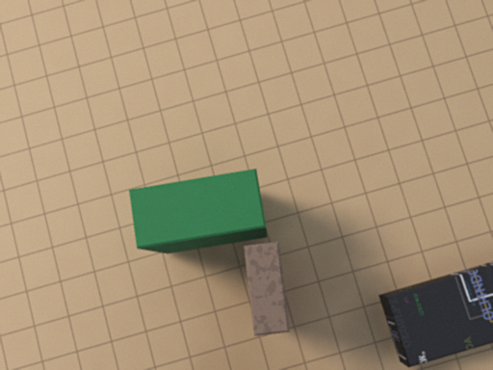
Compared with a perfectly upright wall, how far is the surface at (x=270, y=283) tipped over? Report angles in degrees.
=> 90
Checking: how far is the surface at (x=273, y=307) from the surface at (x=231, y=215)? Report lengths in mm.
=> 38
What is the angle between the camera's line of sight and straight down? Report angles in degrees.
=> 9
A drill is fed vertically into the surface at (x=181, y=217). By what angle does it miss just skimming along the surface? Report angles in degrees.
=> 90
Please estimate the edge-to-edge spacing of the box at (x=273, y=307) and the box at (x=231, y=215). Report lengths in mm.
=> 6
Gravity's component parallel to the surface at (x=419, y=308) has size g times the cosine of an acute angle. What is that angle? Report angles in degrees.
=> 90
